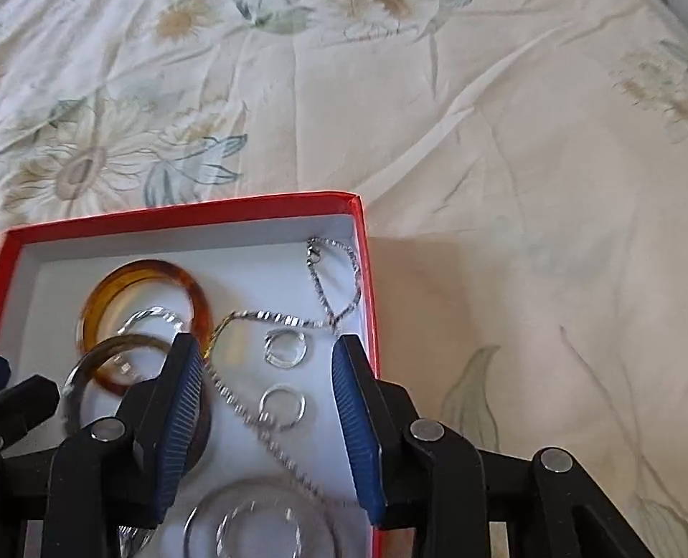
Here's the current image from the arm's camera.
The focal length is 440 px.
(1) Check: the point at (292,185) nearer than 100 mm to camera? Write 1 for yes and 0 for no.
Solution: 0
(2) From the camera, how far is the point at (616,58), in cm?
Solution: It's roughly 27.3 cm from the lens.
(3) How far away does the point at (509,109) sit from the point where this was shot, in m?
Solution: 0.251 m.
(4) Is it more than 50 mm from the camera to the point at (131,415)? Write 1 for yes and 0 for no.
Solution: 1
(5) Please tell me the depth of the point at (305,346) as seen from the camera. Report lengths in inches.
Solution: 8.1 in.
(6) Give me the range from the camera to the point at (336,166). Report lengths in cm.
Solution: About 24.5 cm.
